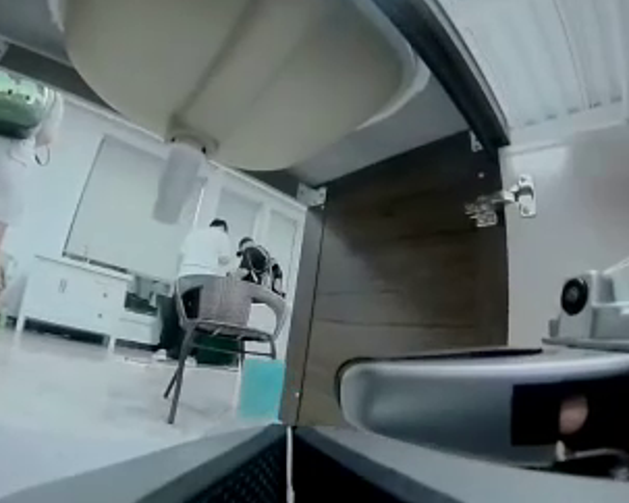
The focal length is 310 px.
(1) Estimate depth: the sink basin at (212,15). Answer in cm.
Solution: 25.2cm
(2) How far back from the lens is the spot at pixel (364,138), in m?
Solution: 0.585m
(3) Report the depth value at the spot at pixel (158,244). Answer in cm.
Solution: 382.3cm
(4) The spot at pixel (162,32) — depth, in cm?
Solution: 25.6cm
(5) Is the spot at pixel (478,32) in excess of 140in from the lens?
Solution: No
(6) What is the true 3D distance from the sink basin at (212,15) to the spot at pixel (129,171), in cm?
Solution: 413.5cm
